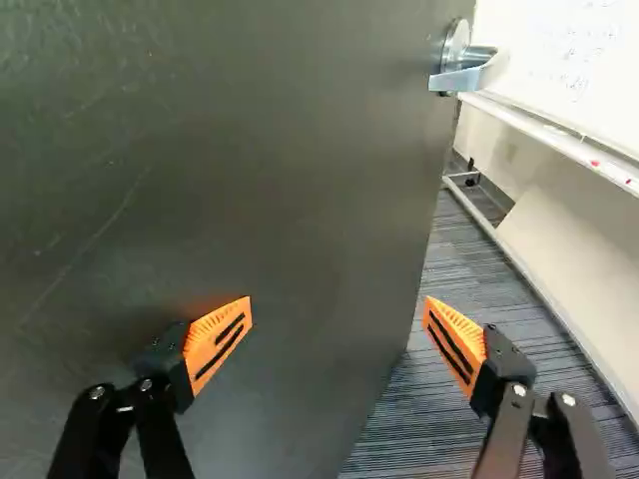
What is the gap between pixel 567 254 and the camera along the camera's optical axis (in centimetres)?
98.7

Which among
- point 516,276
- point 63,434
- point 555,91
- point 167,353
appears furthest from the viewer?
point 516,276

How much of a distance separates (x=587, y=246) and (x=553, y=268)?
6.80 inches

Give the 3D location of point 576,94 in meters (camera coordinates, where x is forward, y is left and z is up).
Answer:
(0.749, -0.817, 0.513)

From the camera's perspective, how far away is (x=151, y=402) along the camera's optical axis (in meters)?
0.10

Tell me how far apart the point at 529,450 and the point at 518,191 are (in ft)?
4.33

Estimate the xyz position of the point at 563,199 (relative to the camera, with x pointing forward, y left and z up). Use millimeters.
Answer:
(1009, -1021, 222)

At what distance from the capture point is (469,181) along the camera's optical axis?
1.85 metres

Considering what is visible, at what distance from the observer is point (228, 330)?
16.6cm

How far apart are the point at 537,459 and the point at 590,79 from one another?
1212 millimetres

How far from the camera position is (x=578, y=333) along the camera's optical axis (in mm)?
907

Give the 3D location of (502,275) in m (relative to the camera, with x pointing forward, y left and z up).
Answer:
(1.228, -0.910, -0.132)

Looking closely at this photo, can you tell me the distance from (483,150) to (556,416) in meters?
2.10

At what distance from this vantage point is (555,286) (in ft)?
3.38

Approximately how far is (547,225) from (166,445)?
4.864 ft

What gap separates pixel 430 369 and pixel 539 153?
1.26m

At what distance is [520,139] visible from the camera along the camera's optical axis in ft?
4.48

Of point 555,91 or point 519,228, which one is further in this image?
point 519,228

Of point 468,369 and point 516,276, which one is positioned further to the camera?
point 516,276

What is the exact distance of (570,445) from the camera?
8.1 cm

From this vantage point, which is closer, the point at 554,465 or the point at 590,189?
the point at 554,465

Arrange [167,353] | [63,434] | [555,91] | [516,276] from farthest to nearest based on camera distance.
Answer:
1. [516,276]
2. [555,91]
3. [167,353]
4. [63,434]

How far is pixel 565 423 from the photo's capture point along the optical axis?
88mm
